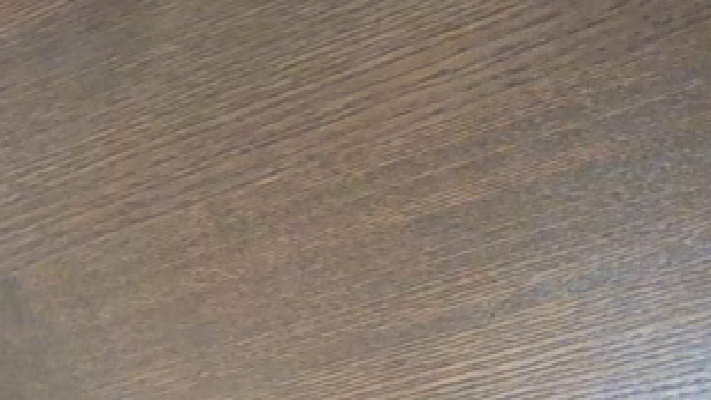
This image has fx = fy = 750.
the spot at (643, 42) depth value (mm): 304
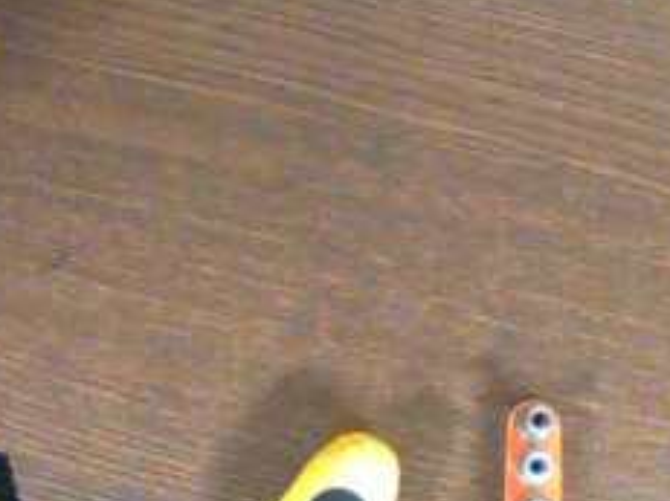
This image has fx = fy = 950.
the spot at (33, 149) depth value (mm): 325
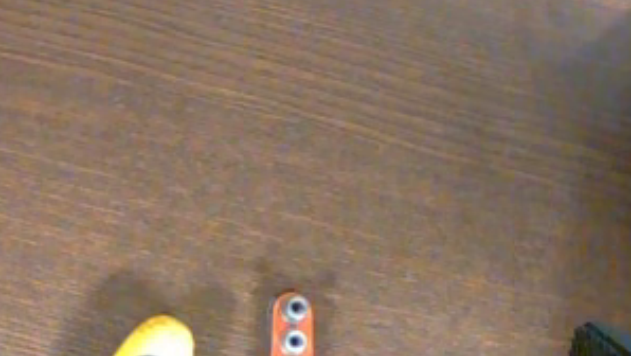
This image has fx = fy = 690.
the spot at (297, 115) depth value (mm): 322
